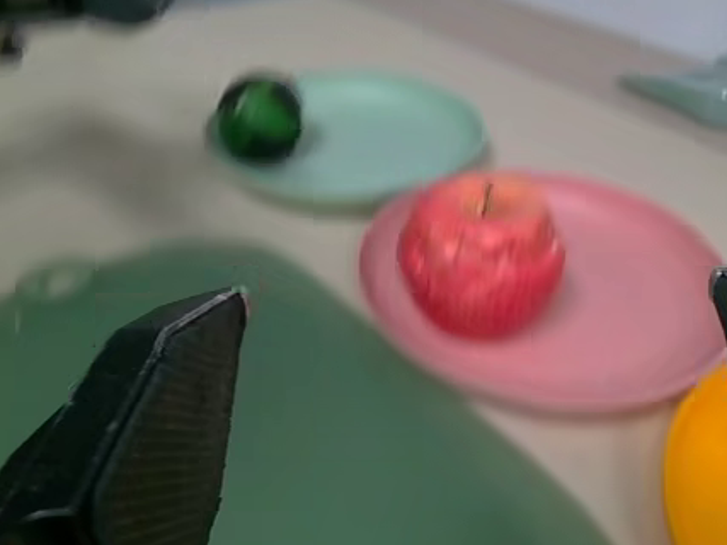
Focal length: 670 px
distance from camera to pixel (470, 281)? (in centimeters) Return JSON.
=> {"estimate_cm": 29.7}
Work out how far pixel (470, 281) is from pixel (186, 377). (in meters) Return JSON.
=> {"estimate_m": 0.229}
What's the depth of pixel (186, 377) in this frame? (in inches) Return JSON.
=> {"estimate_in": 3.1}
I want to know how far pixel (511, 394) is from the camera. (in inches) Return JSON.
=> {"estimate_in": 11.0}
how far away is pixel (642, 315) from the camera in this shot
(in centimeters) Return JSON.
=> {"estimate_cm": 33.0}
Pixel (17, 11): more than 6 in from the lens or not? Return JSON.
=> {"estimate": true}
